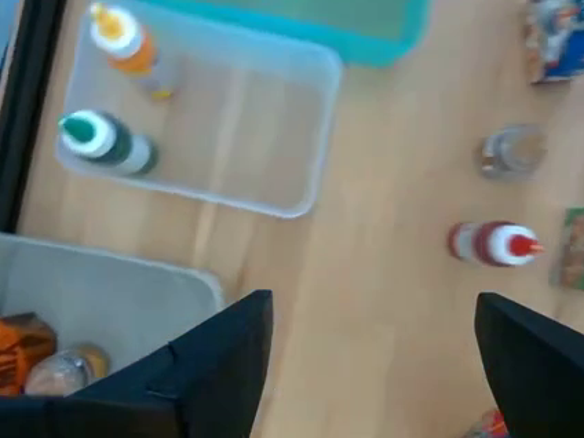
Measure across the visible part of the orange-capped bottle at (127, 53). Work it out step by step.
True size ≈ 3.3 cm
Edge pixels: (115, 66), (149, 32)
Size in the image = √((149 - 115)² + (66 - 32)²) = 48 px
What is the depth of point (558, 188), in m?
0.408
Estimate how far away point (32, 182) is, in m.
0.367
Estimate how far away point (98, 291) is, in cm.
37.1
